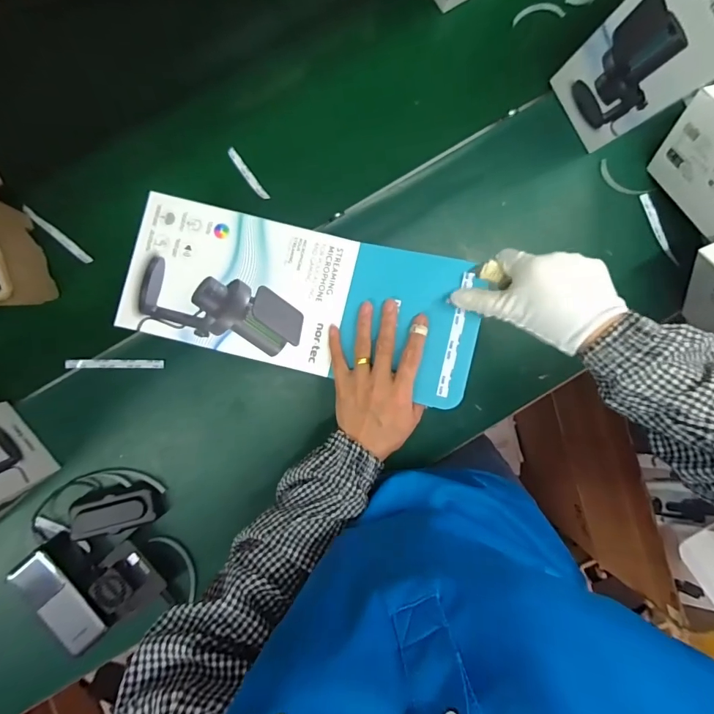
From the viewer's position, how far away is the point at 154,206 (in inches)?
16.52

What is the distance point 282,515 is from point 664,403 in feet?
1.034

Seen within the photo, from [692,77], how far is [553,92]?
198 mm

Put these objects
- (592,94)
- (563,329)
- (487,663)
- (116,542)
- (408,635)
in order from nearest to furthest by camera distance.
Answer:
(487,663)
(408,635)
(563,329)
(592,94)
(116,542)

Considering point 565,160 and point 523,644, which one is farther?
point 565,160

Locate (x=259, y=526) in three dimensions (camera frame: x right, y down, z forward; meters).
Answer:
(-0.088, 0.146, 0.381)

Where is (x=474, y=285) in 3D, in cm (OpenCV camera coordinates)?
(11.3, -7.3, 39.9)

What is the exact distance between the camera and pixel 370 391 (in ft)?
1.322

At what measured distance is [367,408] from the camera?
1.331 feet

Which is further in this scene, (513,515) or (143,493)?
(143,493)

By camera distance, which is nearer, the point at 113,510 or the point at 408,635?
the point at 408,635

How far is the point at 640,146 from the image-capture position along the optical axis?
54.4cm

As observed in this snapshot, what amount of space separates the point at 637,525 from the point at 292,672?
2.583 ft

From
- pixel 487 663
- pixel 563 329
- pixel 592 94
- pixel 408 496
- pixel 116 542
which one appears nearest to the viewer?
pixel 487 663

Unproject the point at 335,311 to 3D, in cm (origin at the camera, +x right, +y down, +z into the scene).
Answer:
(-2.5, -5.2, 43.5)

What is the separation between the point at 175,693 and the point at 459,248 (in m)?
0.520

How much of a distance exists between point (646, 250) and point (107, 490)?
80.0 cm

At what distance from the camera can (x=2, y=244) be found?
0.457 meters

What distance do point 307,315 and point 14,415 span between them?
17.31 inches

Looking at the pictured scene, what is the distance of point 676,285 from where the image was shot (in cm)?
57.3

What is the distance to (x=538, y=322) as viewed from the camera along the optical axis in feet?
1.164

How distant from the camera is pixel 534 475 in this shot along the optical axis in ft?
3.805

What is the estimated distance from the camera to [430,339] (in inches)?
15.97
